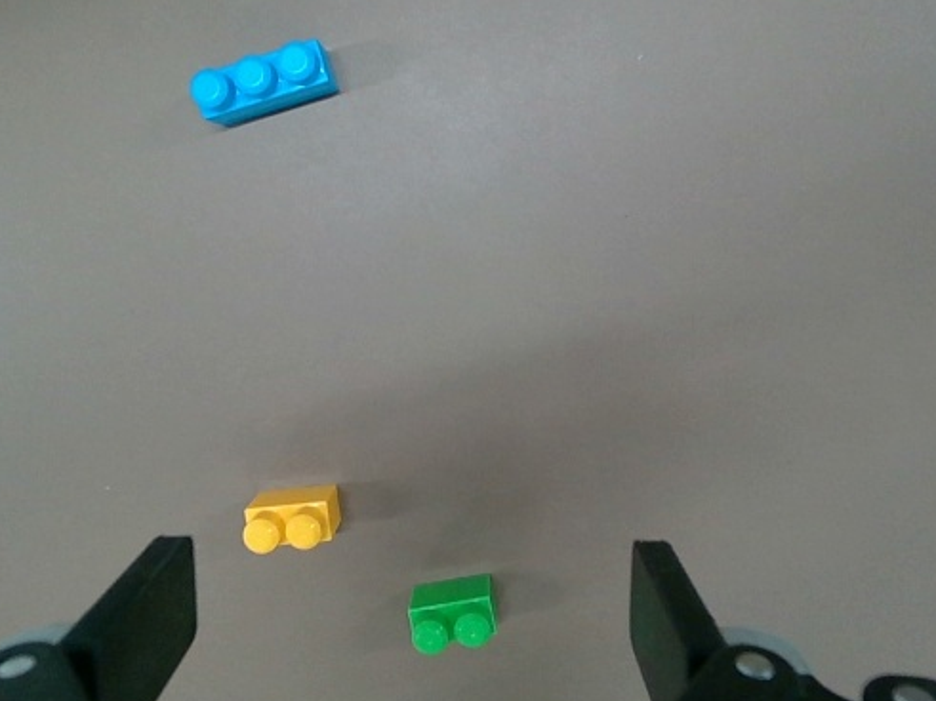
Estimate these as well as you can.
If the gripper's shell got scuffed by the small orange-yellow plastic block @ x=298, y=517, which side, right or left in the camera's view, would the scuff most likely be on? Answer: left
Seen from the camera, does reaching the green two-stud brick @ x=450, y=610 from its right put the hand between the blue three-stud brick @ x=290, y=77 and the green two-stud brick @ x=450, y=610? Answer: no
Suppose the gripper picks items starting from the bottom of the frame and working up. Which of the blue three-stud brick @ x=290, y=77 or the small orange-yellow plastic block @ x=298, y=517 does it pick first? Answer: the small orange-yellow plastic block
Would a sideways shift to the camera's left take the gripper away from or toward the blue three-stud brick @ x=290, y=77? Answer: toward
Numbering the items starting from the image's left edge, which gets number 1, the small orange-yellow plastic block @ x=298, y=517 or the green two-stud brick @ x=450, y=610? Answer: the small orange-yellow plastic block
